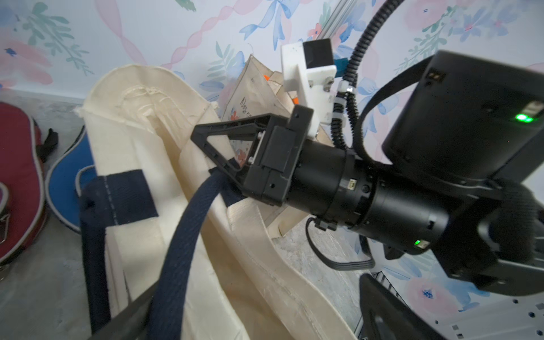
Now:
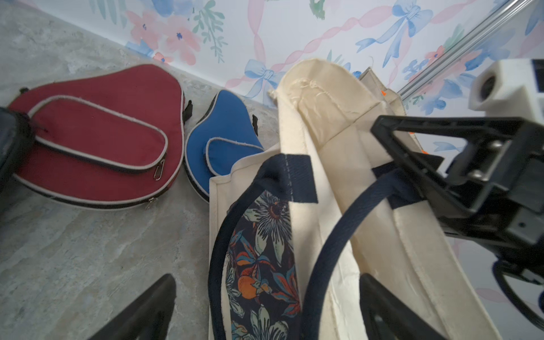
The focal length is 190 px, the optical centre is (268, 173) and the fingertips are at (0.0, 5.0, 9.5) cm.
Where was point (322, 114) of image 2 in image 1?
[173, 119]
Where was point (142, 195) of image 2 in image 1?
out of view
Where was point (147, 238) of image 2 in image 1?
[8, 316]
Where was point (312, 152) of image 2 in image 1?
[149, 164]
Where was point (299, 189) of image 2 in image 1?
[125, 209]
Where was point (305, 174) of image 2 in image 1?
[135, 191]
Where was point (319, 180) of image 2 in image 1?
[160, 191]
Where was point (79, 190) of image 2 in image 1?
out of view
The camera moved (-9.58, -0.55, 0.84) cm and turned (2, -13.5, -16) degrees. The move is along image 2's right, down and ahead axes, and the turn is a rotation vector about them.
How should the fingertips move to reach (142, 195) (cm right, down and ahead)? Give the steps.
In image 1: out of view, so can't triangulate
Estimated depth ≈ 25.6 cm
Right of the camera ≈ -16.8 cm
Down from the camera ≈ 2.8 cm
From the fingertips = (right, down, depth) - fingertips = (-16.8, 2.8, 25.6) - (0.0, 5.0, 9.5) = (-16.8, -2.2, 16.1) cm
Between the fingers? no
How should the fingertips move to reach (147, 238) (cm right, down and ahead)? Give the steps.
In image 1: (8, 316)
Lens distortion: small
Without the rotation = (8, 316) rotated by (-2, 13.5, 16) degrees = (83, 235)
Shift in x = 83 - 147 = -64 px
Pixels from centre = 83 - 268 = -185 px
Depth = (focal length · move right - pixels from centre · move ahead) / shift = (190 · (-9.58) - (-185) · 0.84) / (-64) = (-1820.2 - (-155.4)) / (-64) = -1664.8 / (-64) = 26.0 cm
Right of the camera ≈ -16.5 cm
Down from the camera ≈ 8.2 cm
From the fingertips = (right, down, depth) - fingertips = (-16.5, 8.2, 26.0) - (0.0, 5.0, 9.5) = (-16.5, 3.2, 16.5) cm
Between the fingers? no
